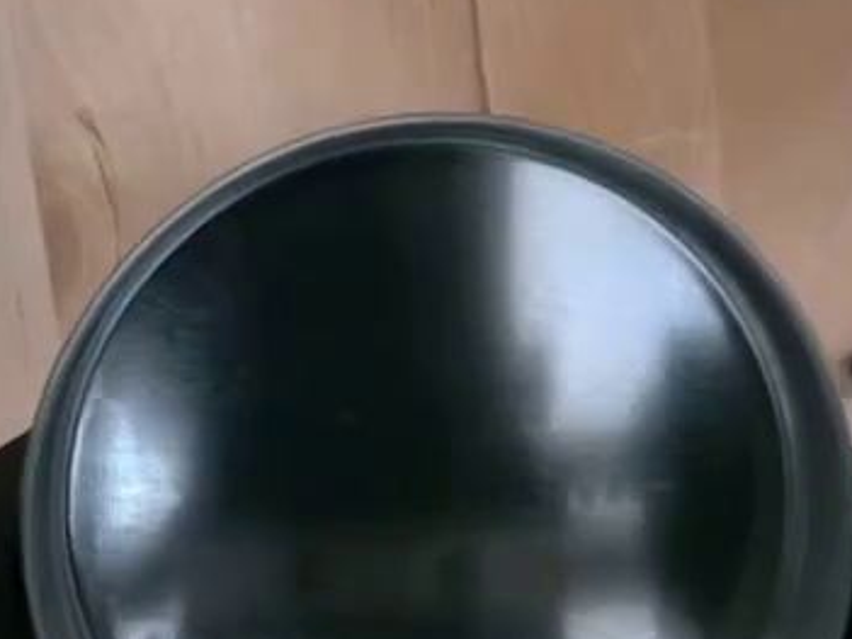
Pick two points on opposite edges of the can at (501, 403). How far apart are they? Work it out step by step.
Real size ≈ 6.5 cm
Edges: (42, 403), (838, 403)
Size in pixels = 838 - 42 = 796 px
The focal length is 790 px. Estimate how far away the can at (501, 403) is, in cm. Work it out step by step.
Distance from the camera = focal length × real size / size in pixels = 790 × 6.5 / 796 = 6.5 cm
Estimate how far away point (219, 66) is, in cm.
15.9
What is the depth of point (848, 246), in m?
0.166
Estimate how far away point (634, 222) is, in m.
0.065
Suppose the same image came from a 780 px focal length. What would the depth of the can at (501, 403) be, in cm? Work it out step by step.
Distance from the camera = focal length × real size / size in pixels = 780 × 6.5 / 796 = 6.4 cm
